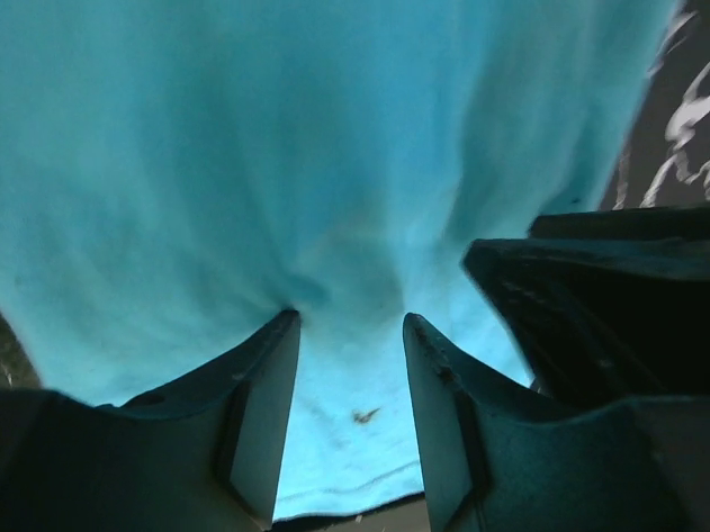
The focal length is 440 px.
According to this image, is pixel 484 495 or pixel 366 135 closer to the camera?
pixel 484 495

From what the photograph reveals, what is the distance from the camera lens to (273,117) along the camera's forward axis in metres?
0.112

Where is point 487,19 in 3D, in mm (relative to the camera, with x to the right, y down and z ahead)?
(36, -66, 117)

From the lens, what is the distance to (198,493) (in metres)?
0.065

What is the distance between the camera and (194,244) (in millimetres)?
122

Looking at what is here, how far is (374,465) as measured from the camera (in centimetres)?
20.6

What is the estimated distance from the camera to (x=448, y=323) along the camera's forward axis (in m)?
0.177

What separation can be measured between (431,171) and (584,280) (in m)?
0.053

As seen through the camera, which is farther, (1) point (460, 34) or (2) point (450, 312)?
(2) point (450, 312)

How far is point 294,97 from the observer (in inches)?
4.36

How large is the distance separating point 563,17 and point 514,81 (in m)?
0.021

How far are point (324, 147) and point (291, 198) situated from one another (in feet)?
0.055

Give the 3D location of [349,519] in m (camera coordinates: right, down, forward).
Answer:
(-0.003, 0.139, 0.237)

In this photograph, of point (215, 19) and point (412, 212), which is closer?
point (215, 19)

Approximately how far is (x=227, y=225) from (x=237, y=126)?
0.027m

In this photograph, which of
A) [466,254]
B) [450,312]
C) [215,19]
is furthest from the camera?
[450,312]

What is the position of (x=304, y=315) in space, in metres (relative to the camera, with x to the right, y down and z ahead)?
(-0.017, 0.017, 0.147)

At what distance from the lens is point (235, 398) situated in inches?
3.15

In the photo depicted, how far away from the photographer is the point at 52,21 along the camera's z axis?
0.088m

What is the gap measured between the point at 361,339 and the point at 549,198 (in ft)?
0.276

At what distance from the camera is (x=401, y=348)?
0.170 meters

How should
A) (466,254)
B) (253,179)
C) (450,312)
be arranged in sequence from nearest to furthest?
(253,179) → (466,254) → (450,312)

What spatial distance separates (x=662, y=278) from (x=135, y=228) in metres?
0.124
